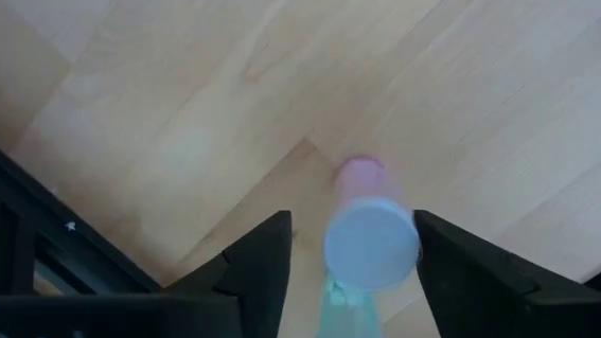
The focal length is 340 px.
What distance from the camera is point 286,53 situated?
141 millimetres

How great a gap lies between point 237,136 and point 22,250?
3.88 inches

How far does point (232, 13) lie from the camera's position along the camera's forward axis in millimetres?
140

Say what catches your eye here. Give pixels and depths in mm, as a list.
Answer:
- pink cap [368,229]: 87 mm

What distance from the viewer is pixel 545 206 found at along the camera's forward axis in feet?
0.479

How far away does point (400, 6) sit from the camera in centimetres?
13.1

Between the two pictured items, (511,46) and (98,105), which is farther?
(98,105)

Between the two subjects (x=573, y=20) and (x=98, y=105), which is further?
(x=98, y=105)

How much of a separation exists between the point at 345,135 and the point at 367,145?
0.035 ft

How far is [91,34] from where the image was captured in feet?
0.488

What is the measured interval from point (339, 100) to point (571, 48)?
9.3cm

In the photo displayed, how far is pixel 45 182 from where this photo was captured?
0.562 ft

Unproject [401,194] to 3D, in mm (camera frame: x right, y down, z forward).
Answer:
(45, 11, 152)

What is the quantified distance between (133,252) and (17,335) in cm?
15.2

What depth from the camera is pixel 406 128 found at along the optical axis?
14.4cm

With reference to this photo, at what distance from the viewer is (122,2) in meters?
0.144

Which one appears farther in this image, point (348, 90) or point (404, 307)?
point (404, 307)

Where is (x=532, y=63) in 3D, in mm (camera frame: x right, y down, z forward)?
(92, -42, 131)
